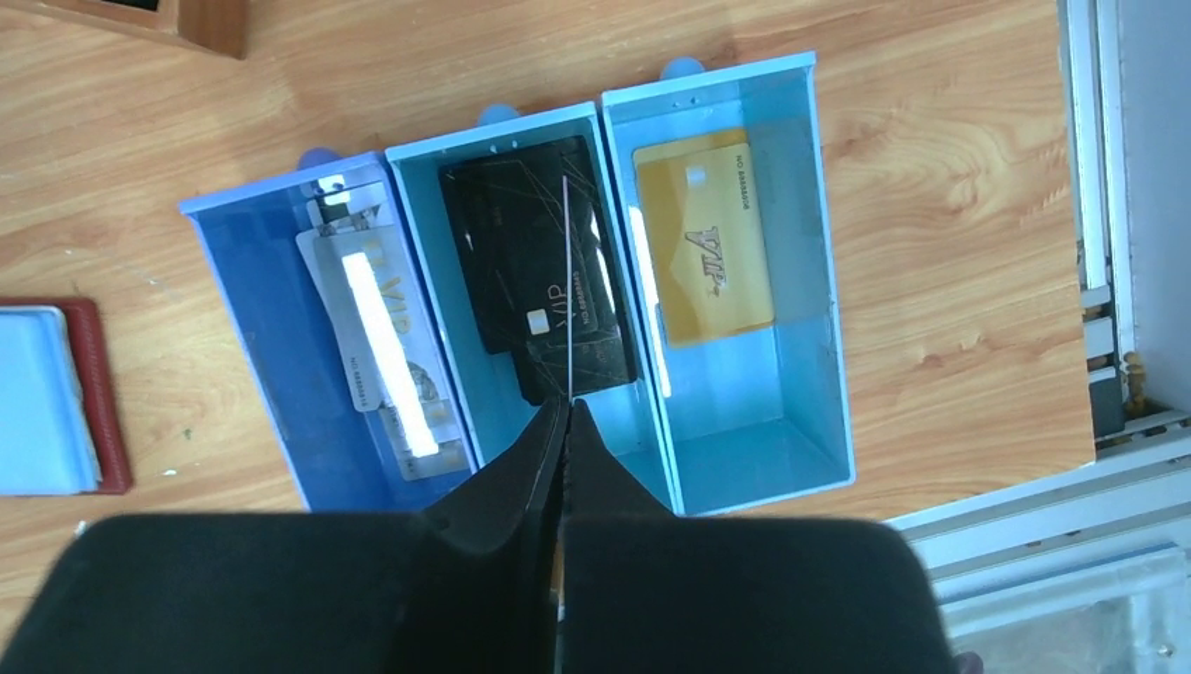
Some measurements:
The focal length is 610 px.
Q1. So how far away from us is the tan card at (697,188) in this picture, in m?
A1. around 0.281 meters

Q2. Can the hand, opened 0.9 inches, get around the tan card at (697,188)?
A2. no

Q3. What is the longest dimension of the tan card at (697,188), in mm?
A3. around 95 millimeters

